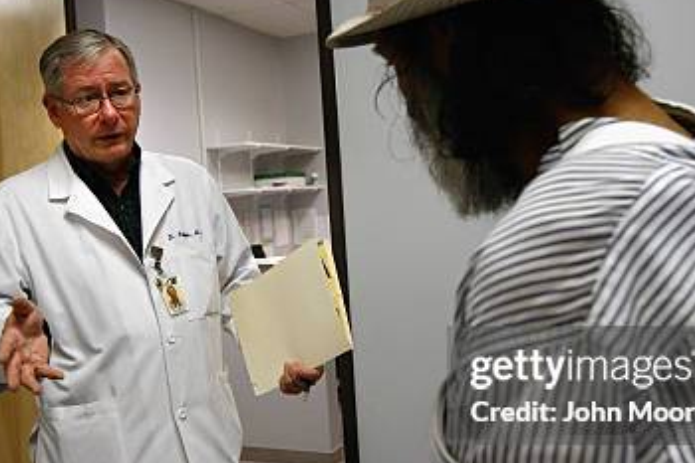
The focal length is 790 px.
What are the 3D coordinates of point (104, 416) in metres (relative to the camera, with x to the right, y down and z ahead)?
(-0.45, 0.35, 1.46)

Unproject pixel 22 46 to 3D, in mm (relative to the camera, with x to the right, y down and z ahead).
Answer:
(-815, -462, 1981)

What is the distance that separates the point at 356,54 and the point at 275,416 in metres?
2.66

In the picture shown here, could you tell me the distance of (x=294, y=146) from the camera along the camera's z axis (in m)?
5.03

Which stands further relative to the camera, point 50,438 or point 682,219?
point 50,438

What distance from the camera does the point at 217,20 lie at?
4.75 meters

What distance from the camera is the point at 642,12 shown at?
171 centimetres

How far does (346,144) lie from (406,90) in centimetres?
114

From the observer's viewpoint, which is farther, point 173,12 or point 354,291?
point 173,12

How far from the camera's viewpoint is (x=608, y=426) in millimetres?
544

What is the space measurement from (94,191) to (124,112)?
0.18 meters

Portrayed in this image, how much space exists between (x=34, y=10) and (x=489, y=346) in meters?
1.88

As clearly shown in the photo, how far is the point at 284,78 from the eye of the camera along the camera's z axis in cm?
548

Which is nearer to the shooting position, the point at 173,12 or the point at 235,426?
the point at 235,426

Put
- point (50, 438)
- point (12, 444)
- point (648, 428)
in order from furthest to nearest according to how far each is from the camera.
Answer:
point (12, 444)
point (50, 438)
point (648, 428)

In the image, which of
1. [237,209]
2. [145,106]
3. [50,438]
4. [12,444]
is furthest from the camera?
[237,209]

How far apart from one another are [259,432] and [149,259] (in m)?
2.81

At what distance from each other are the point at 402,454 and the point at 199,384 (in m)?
0.59

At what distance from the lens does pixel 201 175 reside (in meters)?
1.77

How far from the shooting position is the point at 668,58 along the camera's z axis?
1.70m

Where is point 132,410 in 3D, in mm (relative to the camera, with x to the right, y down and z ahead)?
(-409, 340, 1486)

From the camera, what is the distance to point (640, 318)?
531 millimetres

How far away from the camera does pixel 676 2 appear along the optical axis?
5.51 ft
